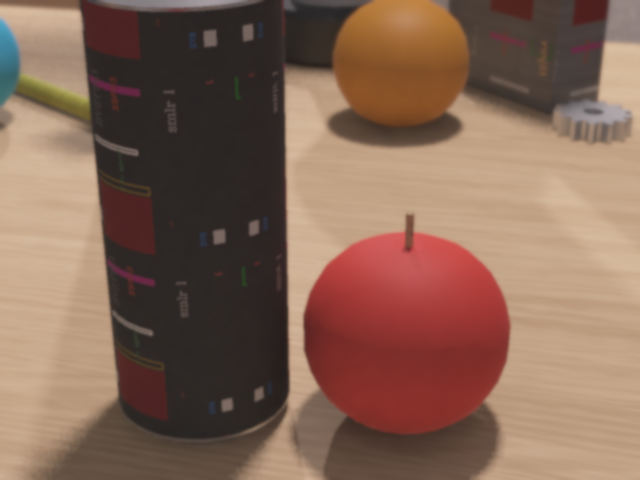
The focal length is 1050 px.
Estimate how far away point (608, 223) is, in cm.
45.1
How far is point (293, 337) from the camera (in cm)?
36.6
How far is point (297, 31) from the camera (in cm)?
65.5
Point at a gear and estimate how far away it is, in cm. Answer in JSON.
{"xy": [592, 121], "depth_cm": 53.9}
